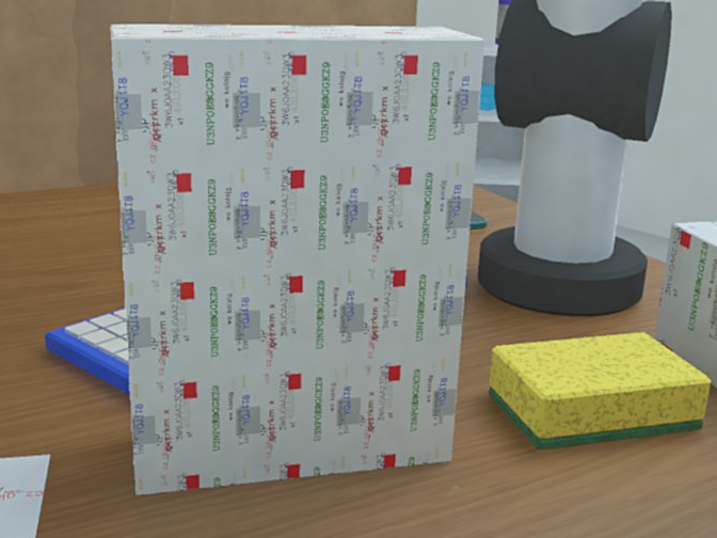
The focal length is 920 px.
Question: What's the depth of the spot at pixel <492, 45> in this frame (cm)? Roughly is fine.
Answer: about 233 cm

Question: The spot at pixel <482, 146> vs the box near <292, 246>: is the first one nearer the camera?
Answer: no

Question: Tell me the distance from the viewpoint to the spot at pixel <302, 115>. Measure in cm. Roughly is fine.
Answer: about 42 cm

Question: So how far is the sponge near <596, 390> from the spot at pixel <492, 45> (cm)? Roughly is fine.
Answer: about 193 cm

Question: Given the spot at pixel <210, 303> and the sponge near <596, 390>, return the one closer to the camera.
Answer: the spot at pixel <210, 303>

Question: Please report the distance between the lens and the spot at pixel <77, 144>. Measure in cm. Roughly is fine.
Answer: about 100 cm

